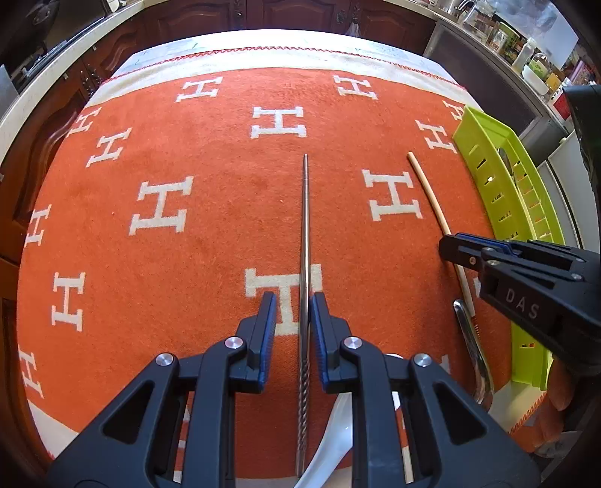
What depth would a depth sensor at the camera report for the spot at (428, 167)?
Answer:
The distance between the lens and the spot at (428, 167) is 18.5 cm.
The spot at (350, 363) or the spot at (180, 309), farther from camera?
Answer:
Comparing how far the spot at (350, 363) and the spot at (180, 309) are from the camera, the farther is the spot at (180, 309).
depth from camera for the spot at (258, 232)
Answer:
The depth of the spot at (258, 232) is 14.5 cm.
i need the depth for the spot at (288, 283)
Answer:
The spot at (288, 283) has a depth from the camera of 13.5 cm.
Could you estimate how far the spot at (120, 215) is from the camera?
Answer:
From where the picture was taken, the spot at (120, 215) is about 14.0 cm away.
